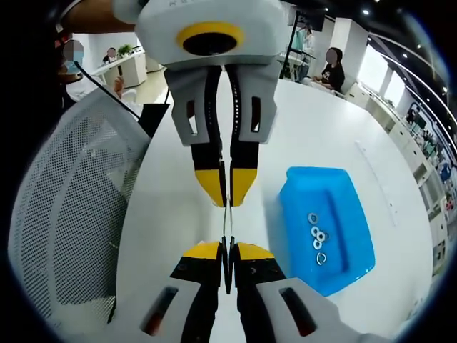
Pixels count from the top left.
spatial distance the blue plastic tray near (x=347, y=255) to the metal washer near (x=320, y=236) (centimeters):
6.4
